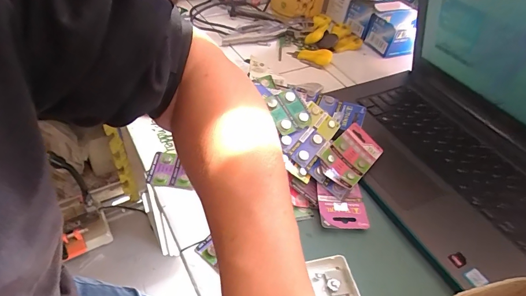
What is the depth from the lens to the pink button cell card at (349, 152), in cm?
39.6
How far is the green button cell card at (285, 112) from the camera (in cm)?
39.4
